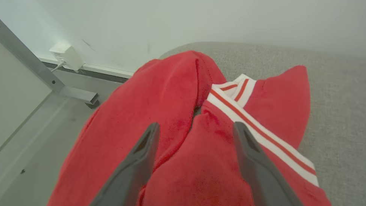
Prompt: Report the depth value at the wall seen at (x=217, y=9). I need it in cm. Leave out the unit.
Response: 38.2

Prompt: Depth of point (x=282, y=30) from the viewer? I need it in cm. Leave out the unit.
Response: 35.7

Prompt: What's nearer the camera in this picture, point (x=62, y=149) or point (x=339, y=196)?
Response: point (x=339, y=196)

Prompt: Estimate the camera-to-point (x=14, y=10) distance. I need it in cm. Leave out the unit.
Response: 64.8

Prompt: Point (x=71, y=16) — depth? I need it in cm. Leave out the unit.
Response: 56.6

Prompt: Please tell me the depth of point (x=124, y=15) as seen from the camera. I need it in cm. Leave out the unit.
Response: 49.0

